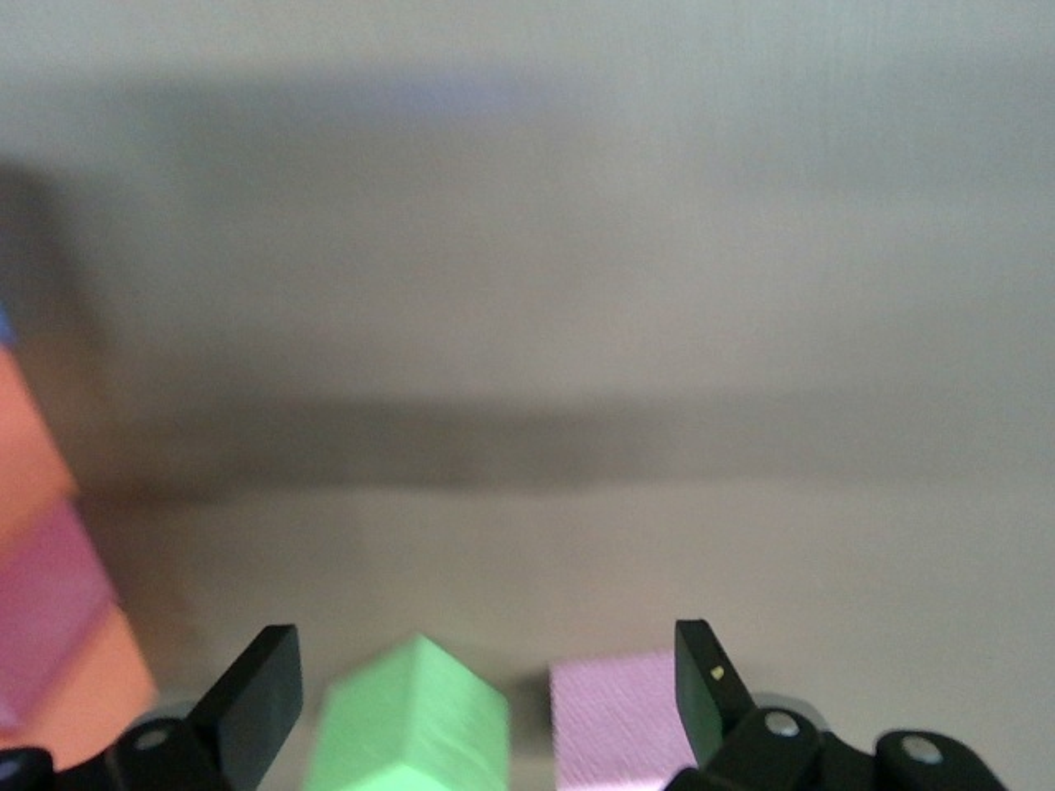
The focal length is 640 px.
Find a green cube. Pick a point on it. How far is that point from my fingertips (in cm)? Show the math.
Where the fingertips would meet: at (489, 630), depth ≈ 16.4 cm
Green cube: at (412, 724), depth ≈ 24.7 cm
Forward = object depth - fingertip depth = 24.7 - 16.4 = 8.3 cm
Right of the fingertips ≈ -3.5 cm
Down from the fingertips ≈ 6.7 cm
Total distance = √(forward² + right² + down²) = √(8.3² + (-3.5)² + 6.7²) = 11.2 cm
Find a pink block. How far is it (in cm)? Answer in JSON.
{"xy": [620, 740], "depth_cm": 25.5}
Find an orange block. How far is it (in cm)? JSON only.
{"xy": [104, 691], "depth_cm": 26.9}
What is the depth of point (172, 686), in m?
0.300
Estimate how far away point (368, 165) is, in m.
0.185
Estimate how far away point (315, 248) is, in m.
0.196
